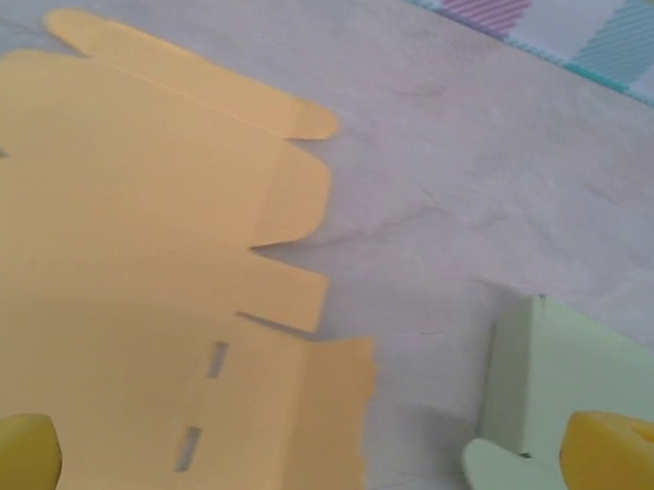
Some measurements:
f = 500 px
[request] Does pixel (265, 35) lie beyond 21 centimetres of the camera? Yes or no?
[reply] Yes
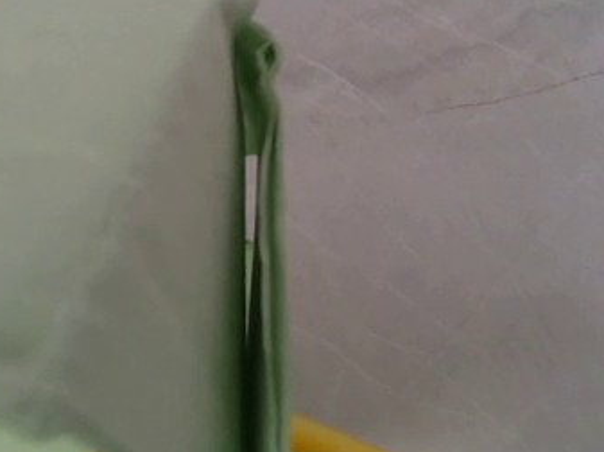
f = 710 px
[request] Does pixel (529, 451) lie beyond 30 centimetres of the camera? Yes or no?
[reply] No
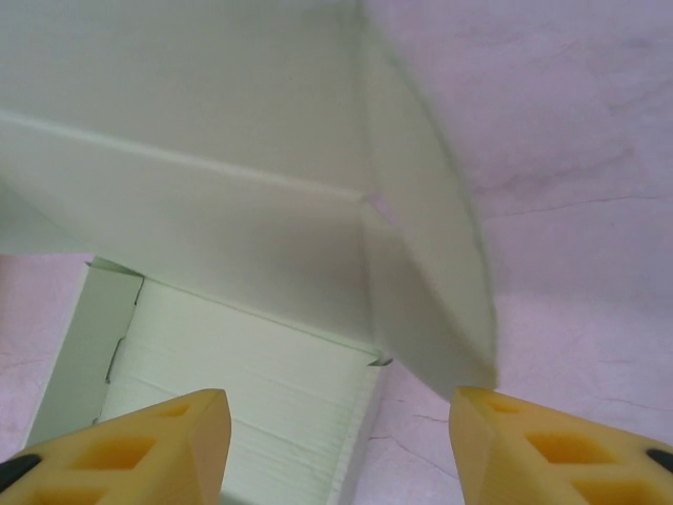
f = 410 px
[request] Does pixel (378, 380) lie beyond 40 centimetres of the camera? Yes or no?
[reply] No
